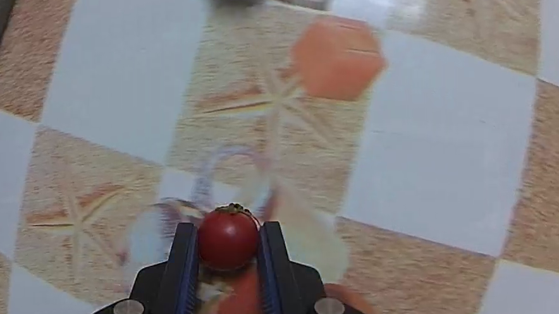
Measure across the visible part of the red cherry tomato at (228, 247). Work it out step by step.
Real size ≈ 2.2 cm
Edges: (228, 205), (228, 271)
Size in pixels = 271 - 205 = 66 px
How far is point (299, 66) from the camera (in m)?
0.131
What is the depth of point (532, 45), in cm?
10.9
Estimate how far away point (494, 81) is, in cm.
11.2
